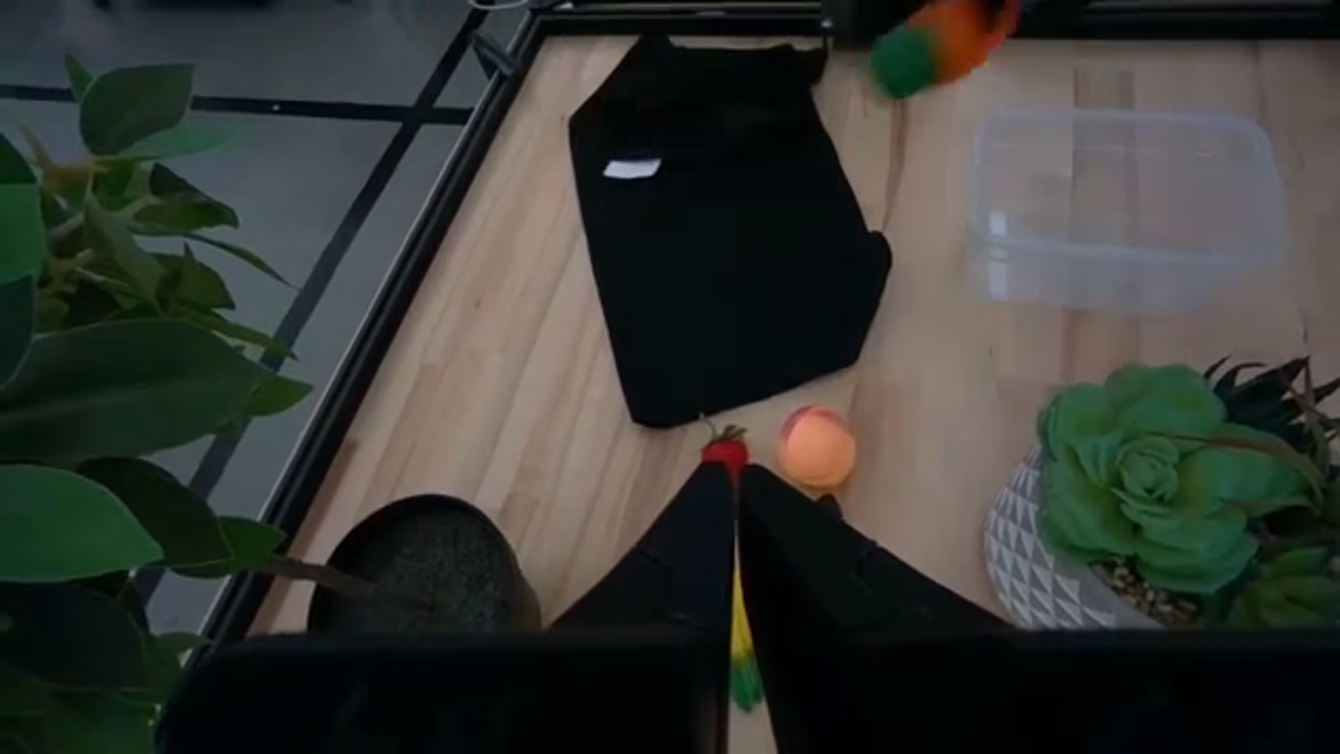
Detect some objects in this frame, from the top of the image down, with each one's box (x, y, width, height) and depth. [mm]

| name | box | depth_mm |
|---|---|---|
| black cloth | [570, 36, 322, 391] | 552 |
| clear plastic container | [972, 111, 314, 203] | 510 |
| green succulent plant | [1204, 356, 136, 101] | 268 |
| green leafy plant | [1038, 358, 302, 268] | 266 |
| green succulent plant | [1038, 364, 281, 231] | 283 |
| orange peach | [777, 406, 79, 84] | 425 |
| white patterned pot | [984, 448, 176, 180] | 330 |
| black plant pot | [308, 494, 232, 141] | 391 |

